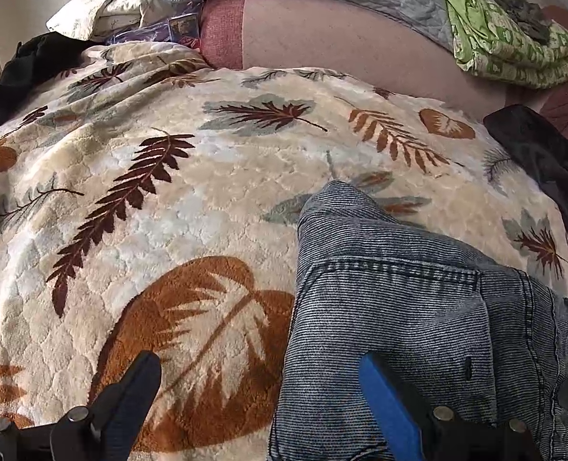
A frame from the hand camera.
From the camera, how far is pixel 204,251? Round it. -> I'd estimate 20 cm.
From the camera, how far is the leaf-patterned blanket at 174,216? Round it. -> I'd estimate 22 cm.
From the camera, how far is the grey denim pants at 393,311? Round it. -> I'd estimate 13 cm.
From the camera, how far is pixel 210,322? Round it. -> I'd estimate 16 cm.
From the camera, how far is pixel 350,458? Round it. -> I'd estimate 9 cm.
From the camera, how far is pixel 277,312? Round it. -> I'd estimate 17 cm.
